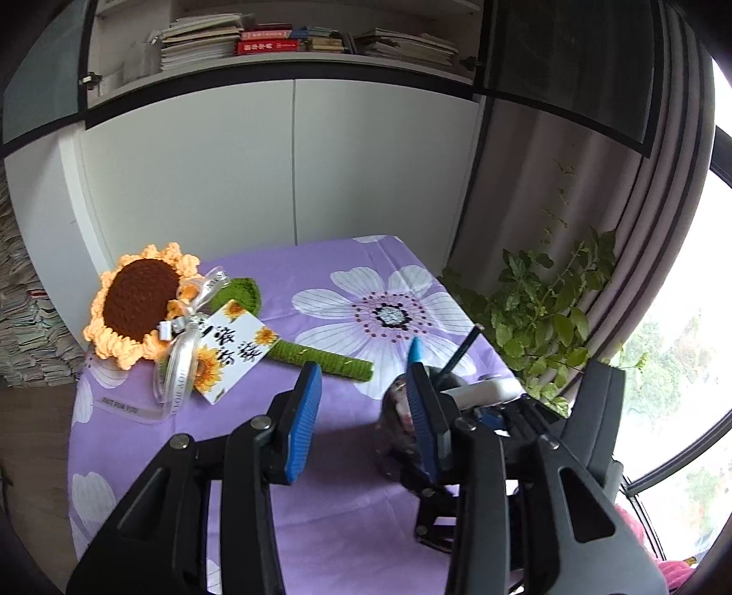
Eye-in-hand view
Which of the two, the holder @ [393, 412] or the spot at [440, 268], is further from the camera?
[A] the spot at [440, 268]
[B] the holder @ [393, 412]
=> A
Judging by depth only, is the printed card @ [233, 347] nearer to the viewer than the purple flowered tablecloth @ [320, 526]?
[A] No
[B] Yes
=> A
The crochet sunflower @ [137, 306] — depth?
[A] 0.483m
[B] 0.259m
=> B
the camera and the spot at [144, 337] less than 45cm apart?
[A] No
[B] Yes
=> B
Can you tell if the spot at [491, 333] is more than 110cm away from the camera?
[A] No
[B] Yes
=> A
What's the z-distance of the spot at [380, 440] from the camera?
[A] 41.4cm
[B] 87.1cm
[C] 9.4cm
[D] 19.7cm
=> D
